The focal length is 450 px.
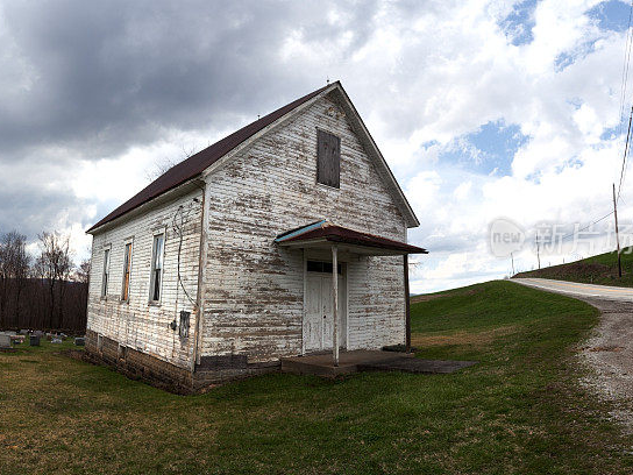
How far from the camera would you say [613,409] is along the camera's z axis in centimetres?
608

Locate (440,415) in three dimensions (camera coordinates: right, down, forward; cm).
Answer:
(181, 262, 676)

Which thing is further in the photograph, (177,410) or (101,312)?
(101,312)

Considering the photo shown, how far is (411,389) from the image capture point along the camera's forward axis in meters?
8.40

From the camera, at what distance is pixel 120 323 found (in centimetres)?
1542

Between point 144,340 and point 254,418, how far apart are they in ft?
21.2

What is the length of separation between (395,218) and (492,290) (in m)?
32.7

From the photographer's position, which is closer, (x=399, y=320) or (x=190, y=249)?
(x=190, y=249)

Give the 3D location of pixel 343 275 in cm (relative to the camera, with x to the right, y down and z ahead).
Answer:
(80, 114, 1369)

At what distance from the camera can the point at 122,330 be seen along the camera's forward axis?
15.2 meters

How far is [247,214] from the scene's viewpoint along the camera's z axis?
11502mm

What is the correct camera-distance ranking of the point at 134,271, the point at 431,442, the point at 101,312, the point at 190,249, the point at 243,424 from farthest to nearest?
the point at 101,312 → the point at 134,271 → the point at 190,249 → the point at 243,424 → the point at 431,442

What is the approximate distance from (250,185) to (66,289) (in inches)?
1716

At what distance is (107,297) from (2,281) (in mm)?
35631

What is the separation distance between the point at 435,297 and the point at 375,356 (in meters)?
41.0

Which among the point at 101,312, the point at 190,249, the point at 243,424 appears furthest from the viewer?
the point at 101,312

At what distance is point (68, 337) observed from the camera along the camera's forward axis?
34103 mm

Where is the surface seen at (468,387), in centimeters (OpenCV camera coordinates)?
(262, 260, 803)

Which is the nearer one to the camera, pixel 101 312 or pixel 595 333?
pixel 595 333

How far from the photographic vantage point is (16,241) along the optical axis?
1908 inches

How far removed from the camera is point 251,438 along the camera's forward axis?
711cm

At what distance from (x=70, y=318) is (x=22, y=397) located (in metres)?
40.9

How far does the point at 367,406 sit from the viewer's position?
7775 mm
